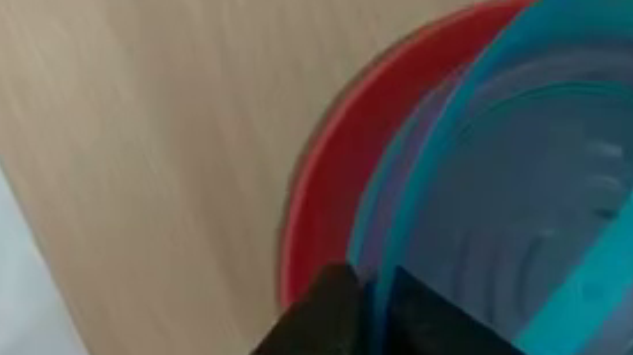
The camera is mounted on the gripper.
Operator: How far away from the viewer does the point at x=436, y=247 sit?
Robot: 13.7 centimetres or so.
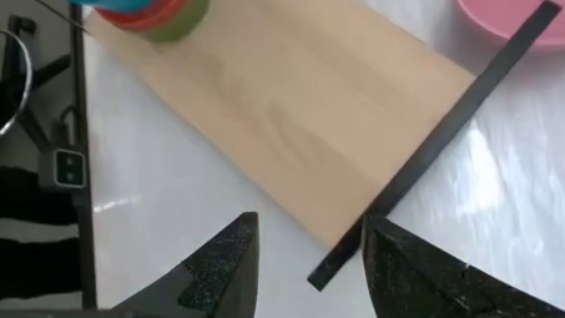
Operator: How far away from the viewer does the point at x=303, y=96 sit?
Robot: 39.6 centimetres or so.
